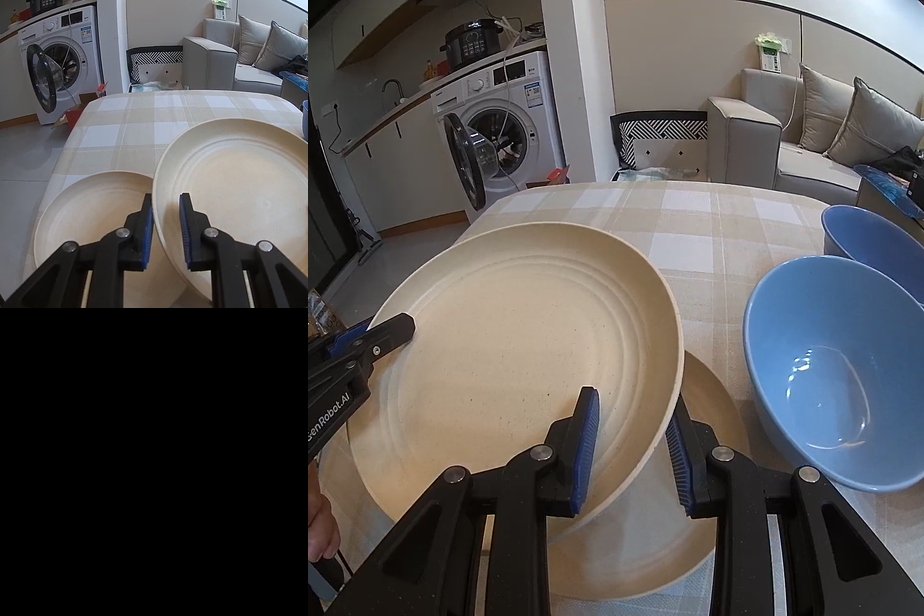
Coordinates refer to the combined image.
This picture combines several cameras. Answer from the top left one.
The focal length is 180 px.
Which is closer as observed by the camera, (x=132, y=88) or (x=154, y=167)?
(x=154, y=167)

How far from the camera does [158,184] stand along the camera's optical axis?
12.6 cm

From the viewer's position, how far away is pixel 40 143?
1.113 meters

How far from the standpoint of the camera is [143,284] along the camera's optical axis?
15.1 centimetres

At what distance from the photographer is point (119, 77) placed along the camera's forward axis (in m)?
1.130

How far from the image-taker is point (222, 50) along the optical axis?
805mm

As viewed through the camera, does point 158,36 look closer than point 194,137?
No

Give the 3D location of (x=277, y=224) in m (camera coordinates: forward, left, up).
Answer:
(0.115, -0.104, -0.061)

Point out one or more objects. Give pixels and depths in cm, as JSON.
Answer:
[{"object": "grey sofa", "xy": [227, 59], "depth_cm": 82.5}, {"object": "cluttered low table", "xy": [298, 92], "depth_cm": 61.6}, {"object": "red box", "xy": [74, 114], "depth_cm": 93.6}, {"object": "checkered table", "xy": [140, 122], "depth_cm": 38.9}, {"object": "large cream plate", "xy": [250, 192], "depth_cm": 14.0}, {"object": "washing machine", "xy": [65, 59], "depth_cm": 96.5}]

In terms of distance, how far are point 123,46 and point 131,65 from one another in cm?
30.4

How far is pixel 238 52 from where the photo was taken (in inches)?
49.81

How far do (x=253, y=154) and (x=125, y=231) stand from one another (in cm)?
15.5

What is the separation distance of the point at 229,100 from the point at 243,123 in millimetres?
334

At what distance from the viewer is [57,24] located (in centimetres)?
77.7

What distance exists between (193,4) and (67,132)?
153.3 cm

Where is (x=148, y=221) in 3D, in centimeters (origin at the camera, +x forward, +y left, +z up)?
(9.2, 0.4, -3.7)

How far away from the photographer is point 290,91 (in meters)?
0.680

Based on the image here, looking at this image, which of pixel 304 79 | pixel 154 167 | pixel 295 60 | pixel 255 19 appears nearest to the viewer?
pixel 154 167
